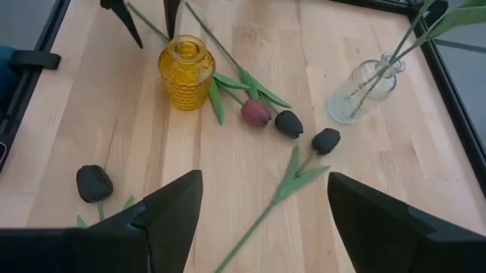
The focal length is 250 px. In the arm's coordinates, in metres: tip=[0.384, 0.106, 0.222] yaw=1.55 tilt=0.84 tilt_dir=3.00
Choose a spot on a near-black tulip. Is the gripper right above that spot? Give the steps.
Near-black tulip: pixel (287, 122)
Spot straight below the gripper: (226, 233)
Offset right in the picture ≈ 0.080 m
Offset up in the picture ≈ 0.152 m
Picture right, in the arm's axes = (cos(yaw), sin(yaw)) = (cos(1.55), sin(1.55)) = (0.021, 1.000)
Picture up, in the arm's axes = (-sin(yaw), cos(yaw)) = (-1.000, 0.021)
Move = offset right × picture right + offset up × picture up = 0.080 × (0.021, 1.000) + 0.152 × (-1.000, 0.021) = (-0.150, 0.083) m
New position = tip + move = (0.384, 0.106) + (-0.150, 0.083) = (0.234, 0.189) m
Length of the move = √((-0.150)² + 0.083²) = 0.171 m
Lined up (within 0.02 m)? 0.171 ≥ 0.02, so no
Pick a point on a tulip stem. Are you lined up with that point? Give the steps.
Tulip stem: pixel (230, 93)
Spot straight below the gripper: (226, 233)
Offset right in the picture ≈ -0.003 m
Offset up in the picture ≈ 0.209 m
Picture right, in the arm's axes = (cos(yaw), sin(yaw)) = (cos(1.55), sin(1.55)) = (0.021, 1.000)
Picture up, in the arm's axes = (-sin(yaw), cos(yaw)) = (-1.000, 0.021)
Move = offset right × picture right + offset up × picture up = -0.003 × (0.021, 1.000) + 0.209 × (-1.000, 0.021) = (-0.209, 0.001) m
New position = tip + move = (0.384, 0.106) + (-0.209, 0.001) = (0.175, 0.107) m
Length of the move = √((-0.209)² + 0.001²) = 0.209 m
Lined up (within 0.02 m)? 0.209 ≥ 0.02, so no
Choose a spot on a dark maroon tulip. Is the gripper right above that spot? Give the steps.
Dark maroon tulip: pixel (255, 111)
Spot straight below the gripper: (226, 233)
Offset right in the picture ≈ 0.033 m
Offset up in the picture ≈ 0.166 m
Picture right, in the arm's axes = (cos(yaw), sin(yaw)) = (cos(1.55), sin(1.55)) = (0.021, 1.000)
Picture up, in the arm's axes = (-sin(yaw), cos(yaw)) = (-1.000, 0.021)
Move = offset right × picture right + offset up × picture up = 0.033 × (0.021, 1.000) + 0.166 × (-1.000, 0.021) = (-0.165, 0.036) m
New position = tip + move = (0.384, 0.106) + (-0.165, 0.036) = (0.219, 0.142) m
Length of the move = √((-0.165)² + 0.036²) = 0.169 m
Lined up (within 0.02 m)? 0.169 ≥ 0.02, so no
